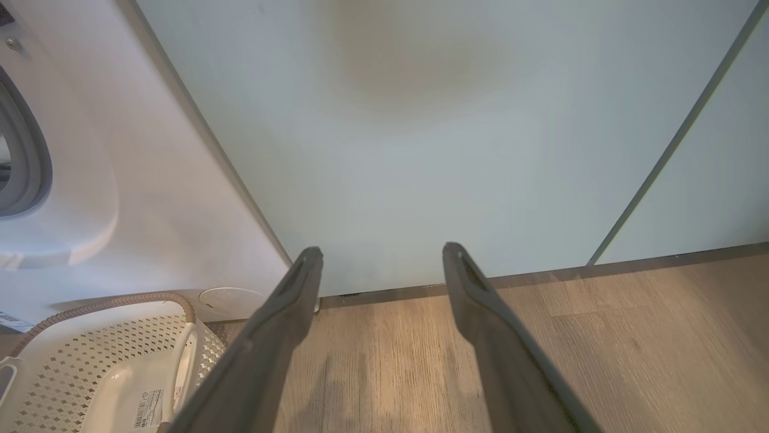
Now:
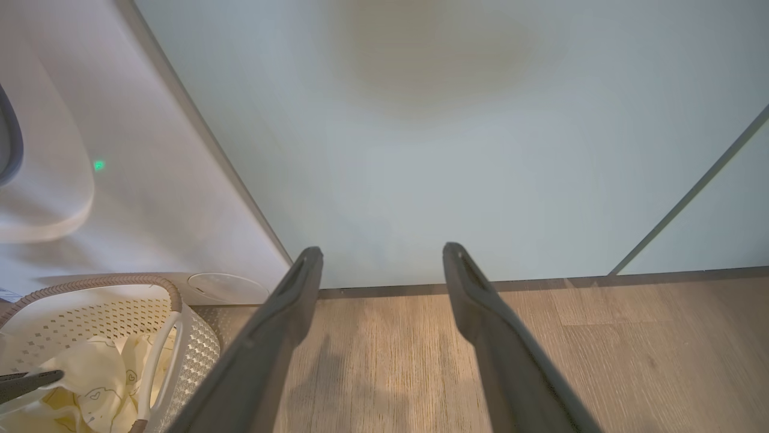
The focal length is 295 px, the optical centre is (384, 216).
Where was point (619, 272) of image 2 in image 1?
[596, 261]
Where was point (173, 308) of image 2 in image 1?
[188, 319]
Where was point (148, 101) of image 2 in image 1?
[175, 133]
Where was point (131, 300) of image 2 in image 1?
[144, 319]
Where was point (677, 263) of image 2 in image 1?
[647, 249]
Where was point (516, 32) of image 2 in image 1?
[474, 63]
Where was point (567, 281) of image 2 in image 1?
[551, 275]
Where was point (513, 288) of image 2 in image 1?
[502, 284]
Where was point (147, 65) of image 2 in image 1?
[176, 103]
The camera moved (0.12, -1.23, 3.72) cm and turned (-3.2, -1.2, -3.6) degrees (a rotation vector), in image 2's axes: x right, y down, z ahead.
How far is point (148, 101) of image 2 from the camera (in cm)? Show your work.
In image 1: (175, 133)
Lens distortion: too large to triangulate
Depth by eye ≈ 18.9 cm
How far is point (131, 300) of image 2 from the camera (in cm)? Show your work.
In image 1: (144, 319)
Lens distortion: too large to triangulate
Depth by eye ≈ 40.6 cm
